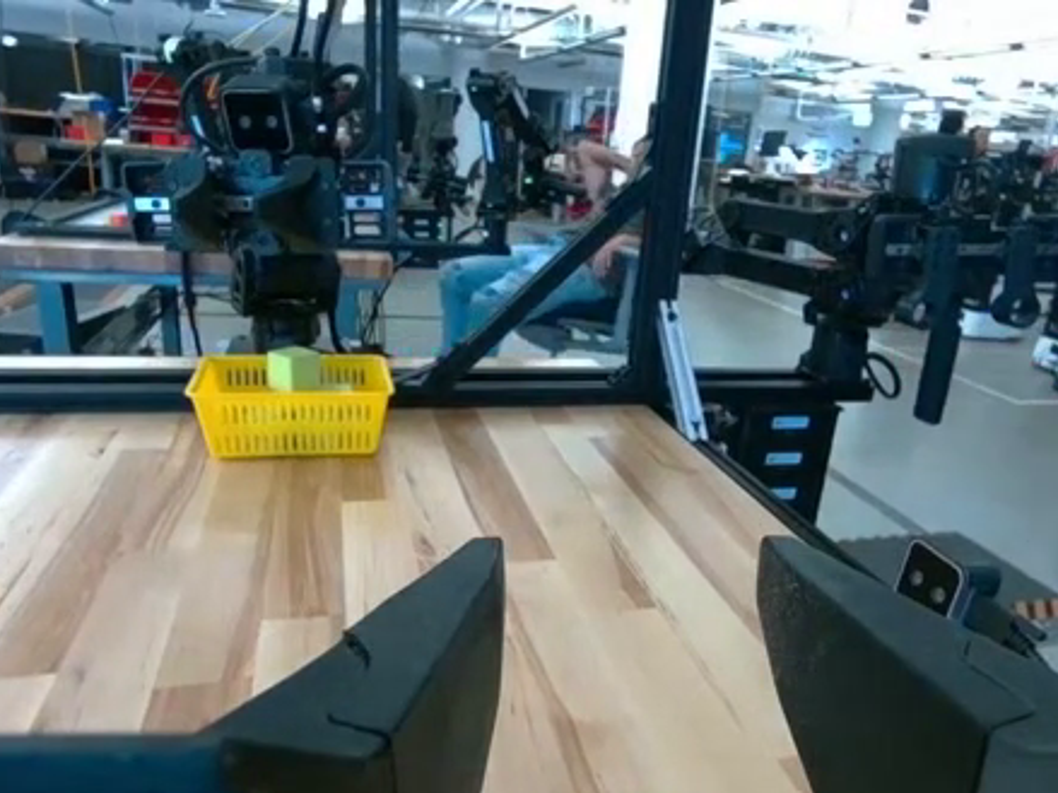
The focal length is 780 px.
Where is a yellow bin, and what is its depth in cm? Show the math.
Position in the image: (263, 423)
Opposite edges: (194, 406), (386, 406)
Apparent size = 386 - 194 = 192 px
Physical size ≈ 14.3 cm
Depth = focal length · physical size / apparent size = 780 · 14.3 / 192 = 58.1 cm
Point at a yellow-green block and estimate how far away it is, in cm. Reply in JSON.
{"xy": [290, 362], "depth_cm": 62.4}
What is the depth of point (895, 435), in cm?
376.6
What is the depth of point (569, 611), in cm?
45.2
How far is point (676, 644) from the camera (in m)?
0.429
